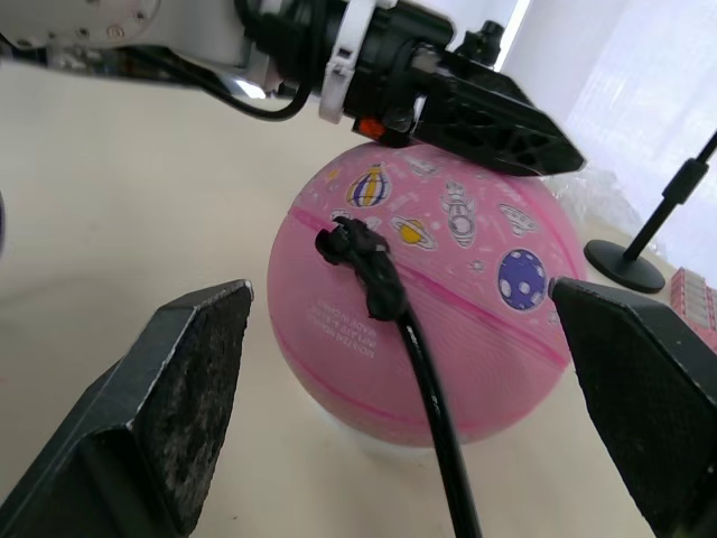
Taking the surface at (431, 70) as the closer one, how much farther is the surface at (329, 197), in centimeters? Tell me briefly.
Depth difference is 2.9 centimeters.
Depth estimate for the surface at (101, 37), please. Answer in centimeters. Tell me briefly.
It's about 18.6 centimeters away.
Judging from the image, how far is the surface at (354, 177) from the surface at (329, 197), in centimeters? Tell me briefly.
Estimated: 1.5 centimeters.
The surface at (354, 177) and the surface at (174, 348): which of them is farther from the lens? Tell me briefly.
The surface at (354, 177) sits farther back.
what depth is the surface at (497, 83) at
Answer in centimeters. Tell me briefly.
The surface at (497, 83) sits about 18.9 centimeters away.
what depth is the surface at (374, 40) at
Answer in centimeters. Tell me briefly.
Approximately 18.6 centimeters.
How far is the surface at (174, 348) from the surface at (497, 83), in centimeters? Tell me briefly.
It's about 17.8 centimeters.
